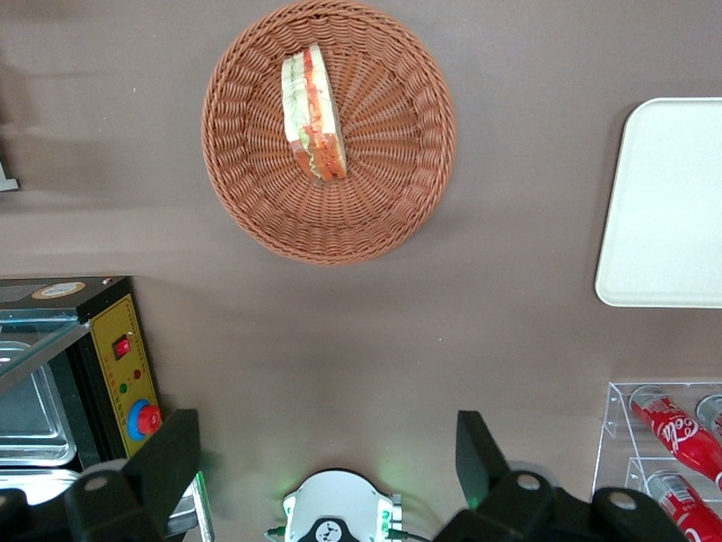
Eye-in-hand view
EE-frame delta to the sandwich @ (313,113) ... Left: 3.8 centimetres, up: 16.9 centimetres and forward: 31.0 centimetres.
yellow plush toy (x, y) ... No yellow plush toy in view.
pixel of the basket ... (384,203)
